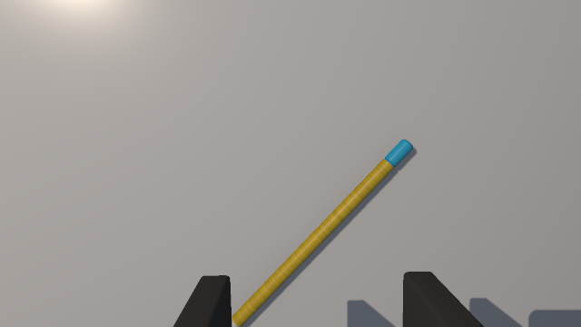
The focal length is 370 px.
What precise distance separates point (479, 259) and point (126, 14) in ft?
0.73

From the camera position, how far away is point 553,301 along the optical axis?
0.21 metres

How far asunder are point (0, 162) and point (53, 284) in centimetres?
6.8

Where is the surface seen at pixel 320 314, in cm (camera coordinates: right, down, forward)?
(1.6, 8.2, 20.3)

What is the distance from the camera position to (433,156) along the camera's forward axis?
195mm

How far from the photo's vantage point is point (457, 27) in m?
0.19

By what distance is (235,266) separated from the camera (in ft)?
0.65

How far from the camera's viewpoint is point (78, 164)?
0.19 m

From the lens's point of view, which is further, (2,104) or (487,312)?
(487,312)

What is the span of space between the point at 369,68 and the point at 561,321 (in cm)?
17.6

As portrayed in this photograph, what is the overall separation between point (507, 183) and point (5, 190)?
10.22 inches

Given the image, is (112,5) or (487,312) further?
(487,312)

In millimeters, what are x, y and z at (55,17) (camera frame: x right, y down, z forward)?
(-114, -71, 182)

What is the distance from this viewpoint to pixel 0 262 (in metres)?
0.20

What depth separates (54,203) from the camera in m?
0.19

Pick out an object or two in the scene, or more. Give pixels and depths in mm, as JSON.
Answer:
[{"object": "pen", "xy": [321, 232], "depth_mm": 191}]

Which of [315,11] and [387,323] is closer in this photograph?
[315,11]

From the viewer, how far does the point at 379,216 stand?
0.20 m
